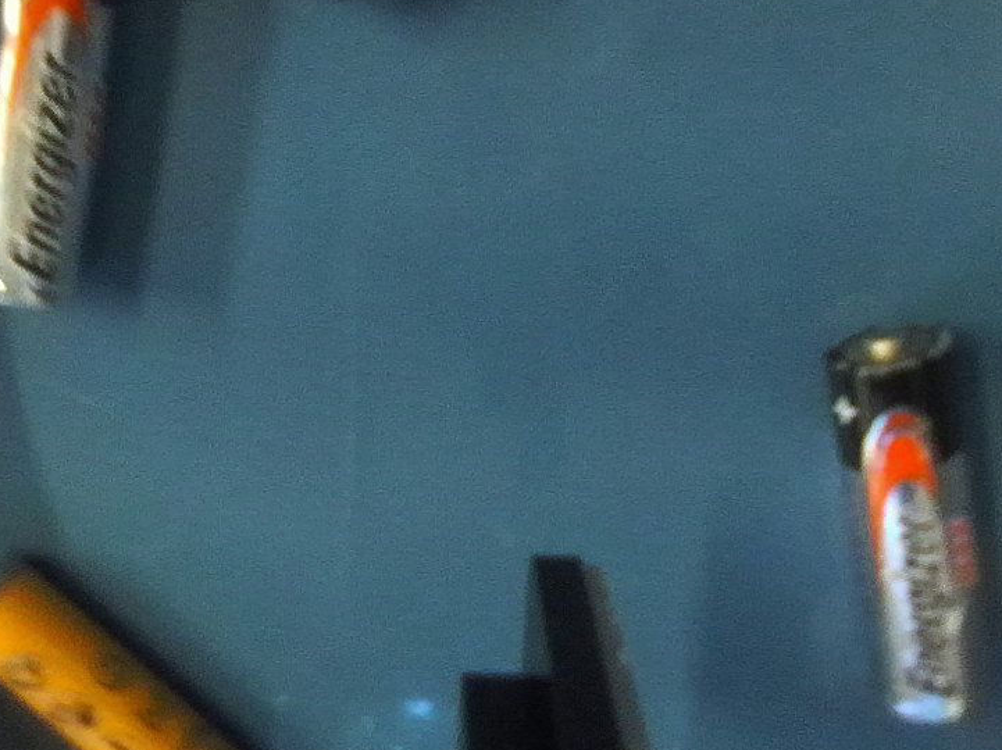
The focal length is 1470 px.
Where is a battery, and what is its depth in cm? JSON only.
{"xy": [895, 363], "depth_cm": 17.0}
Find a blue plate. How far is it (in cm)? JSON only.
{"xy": [784, 71], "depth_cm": 16.6}
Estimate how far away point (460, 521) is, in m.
0.195
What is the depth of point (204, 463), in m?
0.194
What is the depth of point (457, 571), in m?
0.198
